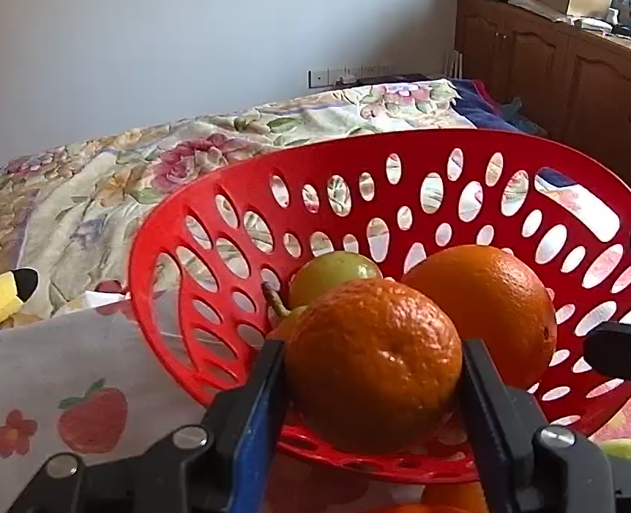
Prompt: Which one is farther, camera-wise: the spot at pixel column 75, row 151 or the spot at pixel column 334, row 481?
Response: The spot at pixel column 75, row 151

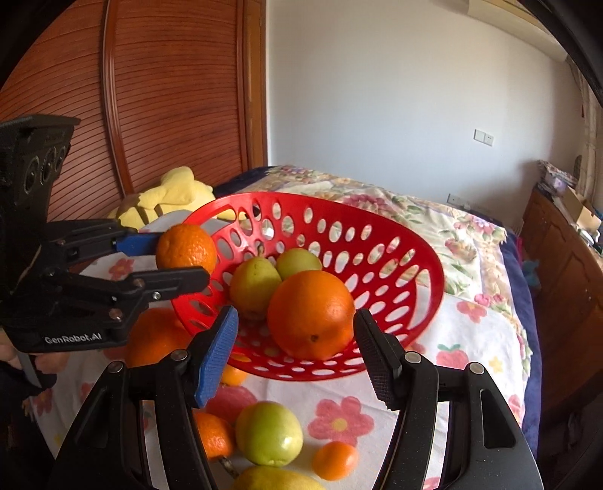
Prompt: Which one is farther, camera-wise: the spot at pixel column 176, row 179 or the spot at pixel column 483, row 339?
Response: The spot at pixel column 176, row 179

